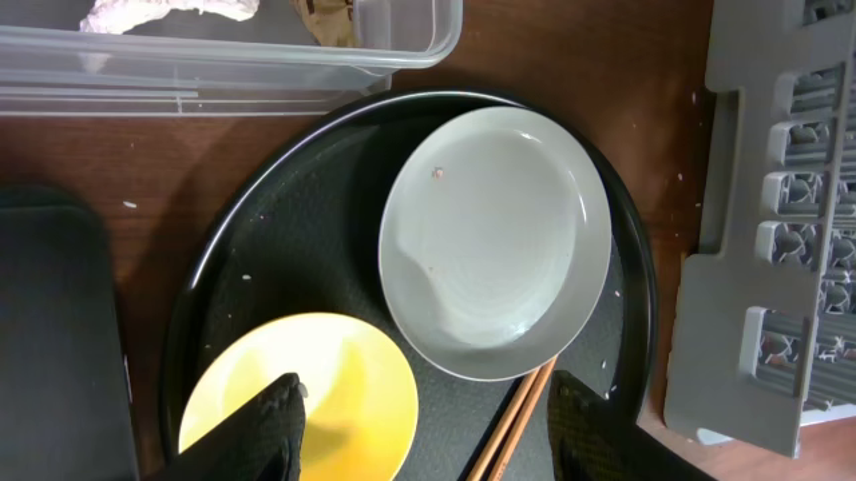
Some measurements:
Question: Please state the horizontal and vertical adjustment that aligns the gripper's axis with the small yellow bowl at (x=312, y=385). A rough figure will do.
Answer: 7 cm to the left, 12 cm down

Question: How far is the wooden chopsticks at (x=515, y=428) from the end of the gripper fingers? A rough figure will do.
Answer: 27 cm

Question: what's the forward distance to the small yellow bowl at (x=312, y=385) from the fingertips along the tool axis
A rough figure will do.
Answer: 13 cm

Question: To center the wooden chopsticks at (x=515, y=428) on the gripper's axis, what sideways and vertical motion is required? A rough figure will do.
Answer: 7 cm to the right, 20 cm down

